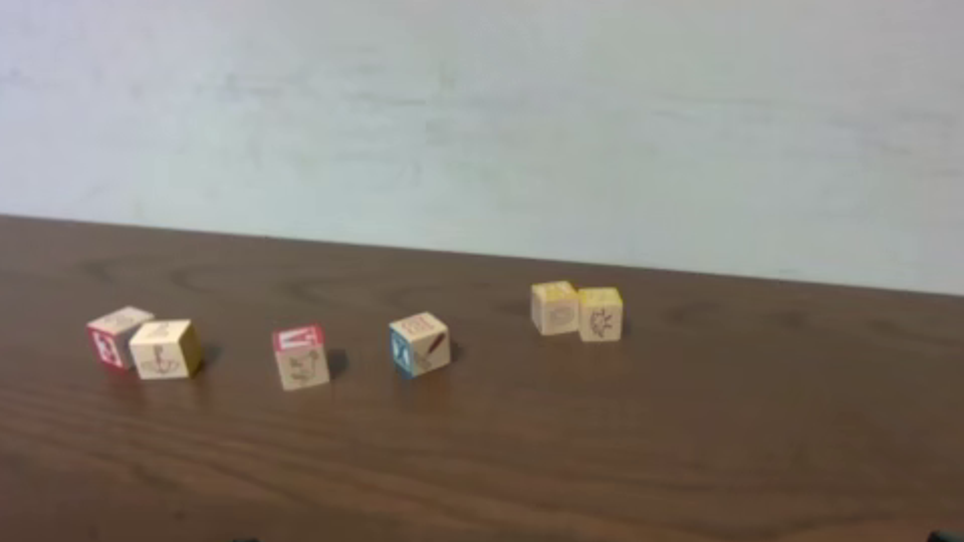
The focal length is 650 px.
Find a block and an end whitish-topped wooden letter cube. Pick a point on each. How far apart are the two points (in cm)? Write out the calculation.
Block: pixel (111, 332), depth: about 42.3 cm
End whitish-topped wooden letter cube: pixel (165, 346), depth: about 41.8 cm
Gap across the image: about 4.1 cm
Depth gap = 42.3 - 41.8 = 0.5 cm
Total distance = sqrt(gap across the image^2 + depth gap^2) = sqrt(4.1^2 + 0.5^2) = 4.1 cm
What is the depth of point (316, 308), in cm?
51.5
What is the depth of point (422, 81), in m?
0.539
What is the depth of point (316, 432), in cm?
38.2
